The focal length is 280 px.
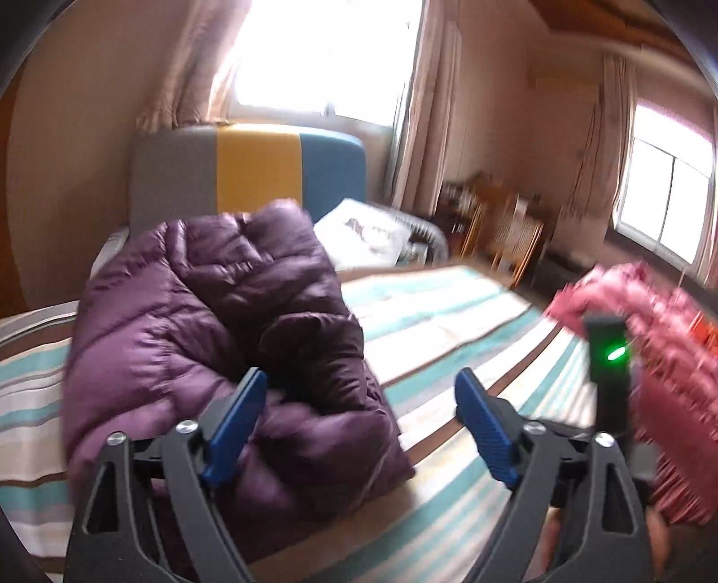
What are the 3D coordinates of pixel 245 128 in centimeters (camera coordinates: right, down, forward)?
(-47.1, -71.3, 91.5)

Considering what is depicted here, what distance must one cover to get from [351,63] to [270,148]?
2.839 ft

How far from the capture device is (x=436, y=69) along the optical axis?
1209mm

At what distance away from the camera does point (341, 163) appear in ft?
3.975

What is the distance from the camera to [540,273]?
229.4cm

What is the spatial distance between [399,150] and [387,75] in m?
0.558

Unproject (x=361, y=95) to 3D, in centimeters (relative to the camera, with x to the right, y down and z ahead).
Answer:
(1.6, -124.5, 134.2)

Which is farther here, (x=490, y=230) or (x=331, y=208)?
(x=490, y=230)

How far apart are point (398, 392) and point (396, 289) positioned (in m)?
0.251

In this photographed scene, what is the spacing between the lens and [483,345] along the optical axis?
0.403 m

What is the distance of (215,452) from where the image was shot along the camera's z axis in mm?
64

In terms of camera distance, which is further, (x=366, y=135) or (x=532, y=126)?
(x=532, y=126)

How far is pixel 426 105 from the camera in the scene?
1336 mm

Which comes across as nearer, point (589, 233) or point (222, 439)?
point (222, 439)

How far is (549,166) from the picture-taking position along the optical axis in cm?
217.5

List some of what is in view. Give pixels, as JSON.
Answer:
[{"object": "curtained window", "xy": [323, 58]}, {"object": "purple puffer jacket", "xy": [216, 332]}, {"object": "pink cloth", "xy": [655, 341]}]

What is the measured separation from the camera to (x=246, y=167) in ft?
3.111

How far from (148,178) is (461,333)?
1110 mm
